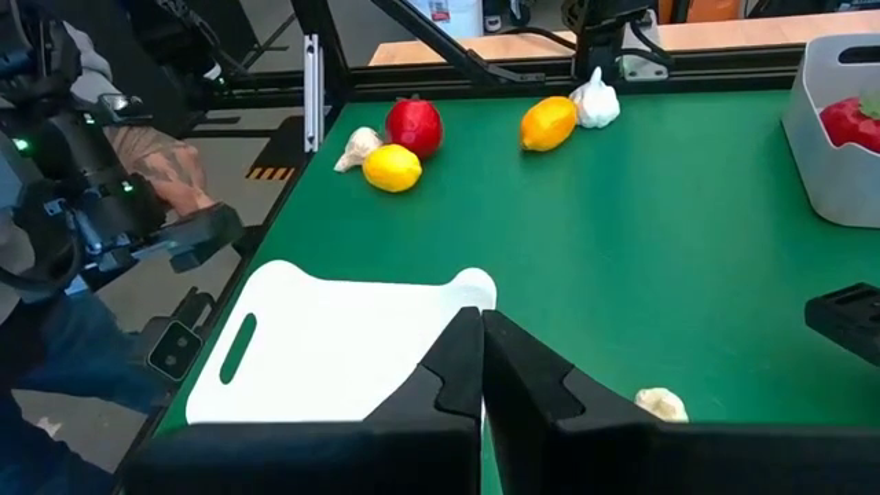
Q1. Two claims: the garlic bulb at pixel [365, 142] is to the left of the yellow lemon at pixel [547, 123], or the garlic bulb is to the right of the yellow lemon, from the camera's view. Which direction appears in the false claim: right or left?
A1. right

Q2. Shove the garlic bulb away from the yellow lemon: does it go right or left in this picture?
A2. left

